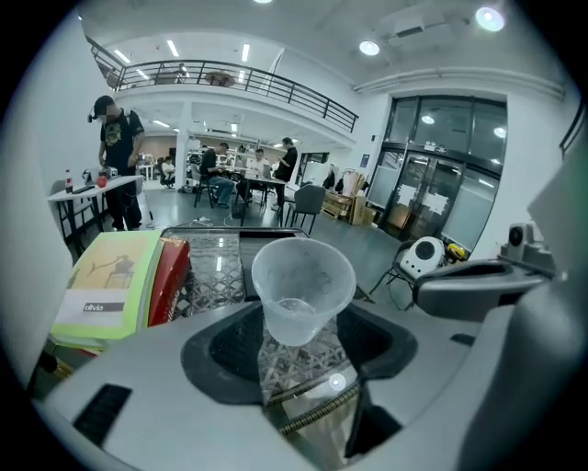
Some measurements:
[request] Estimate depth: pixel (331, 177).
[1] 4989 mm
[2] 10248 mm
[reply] 1
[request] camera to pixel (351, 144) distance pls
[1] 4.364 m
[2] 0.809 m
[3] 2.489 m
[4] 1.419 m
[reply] 1
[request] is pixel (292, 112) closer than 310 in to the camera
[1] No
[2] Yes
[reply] 2
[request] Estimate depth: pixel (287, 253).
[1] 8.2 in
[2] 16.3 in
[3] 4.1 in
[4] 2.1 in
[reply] 3
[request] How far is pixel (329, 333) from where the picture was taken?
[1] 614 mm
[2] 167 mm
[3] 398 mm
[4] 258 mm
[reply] 4
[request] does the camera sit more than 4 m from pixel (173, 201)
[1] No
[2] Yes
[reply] 1
